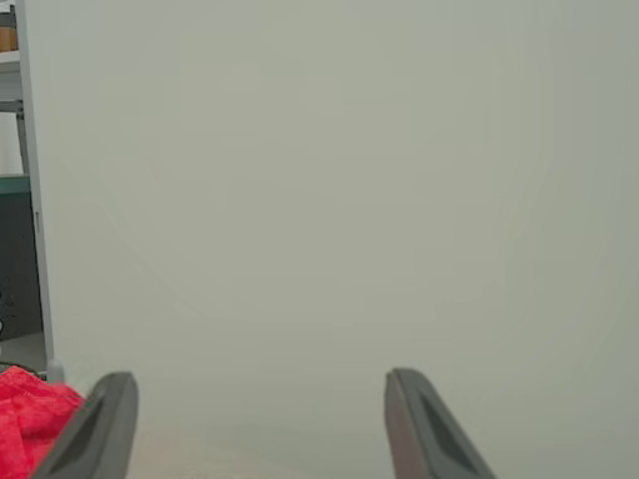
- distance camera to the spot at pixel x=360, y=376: 73.2cm
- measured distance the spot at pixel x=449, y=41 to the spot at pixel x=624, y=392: 37.3cm
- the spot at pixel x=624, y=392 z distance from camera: 59.7cm
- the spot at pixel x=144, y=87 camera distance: 83.5cm
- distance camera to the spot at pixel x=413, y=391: 9.9cm
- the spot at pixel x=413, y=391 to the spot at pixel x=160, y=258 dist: 80.8cm
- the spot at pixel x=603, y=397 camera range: 60.6cm
